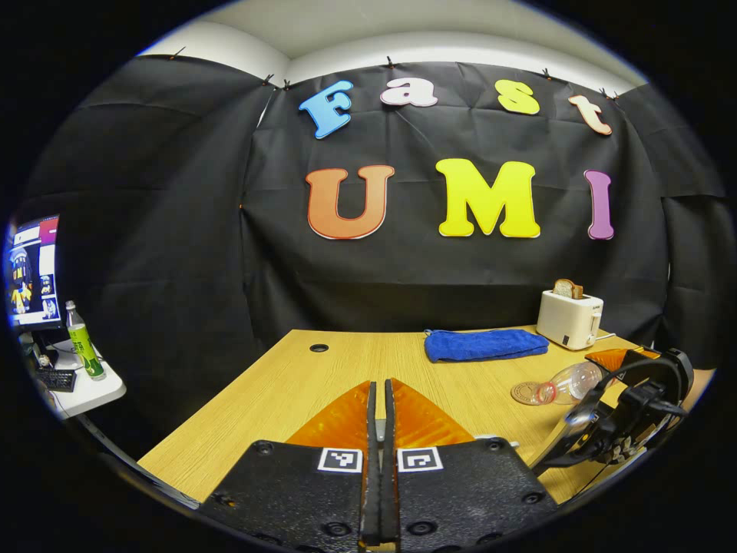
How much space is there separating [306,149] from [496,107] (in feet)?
2.68

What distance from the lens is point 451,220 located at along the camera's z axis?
2.370ft

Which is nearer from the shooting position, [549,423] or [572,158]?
[549,423]

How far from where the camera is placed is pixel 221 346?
73.0 cm

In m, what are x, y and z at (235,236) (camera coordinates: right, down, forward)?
(-0.497, -0.171, 0.808)

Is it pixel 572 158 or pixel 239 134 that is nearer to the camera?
pixel 572 158

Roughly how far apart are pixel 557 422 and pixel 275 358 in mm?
640

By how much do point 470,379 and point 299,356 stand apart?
41.8 centimetres

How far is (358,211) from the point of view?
0.79 meters

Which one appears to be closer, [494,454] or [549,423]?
[494,454]

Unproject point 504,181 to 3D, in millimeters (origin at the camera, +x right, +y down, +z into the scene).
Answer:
(448, -364, 671)

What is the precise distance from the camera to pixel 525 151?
655mm

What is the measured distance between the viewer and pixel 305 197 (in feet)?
2.71

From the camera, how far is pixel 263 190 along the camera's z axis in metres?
0.83

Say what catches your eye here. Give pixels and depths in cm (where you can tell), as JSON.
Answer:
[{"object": "towel", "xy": [483, 344], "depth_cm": 57.3}, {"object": "tabletop", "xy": [277, 399], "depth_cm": 38.5}, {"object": "bottle", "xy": [569, 383]}, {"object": "coaster", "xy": [526, 393], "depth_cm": 35.6}]

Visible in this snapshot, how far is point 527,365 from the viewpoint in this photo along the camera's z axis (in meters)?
0.47

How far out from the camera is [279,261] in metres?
0.83

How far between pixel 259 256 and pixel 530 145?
3.731 feet
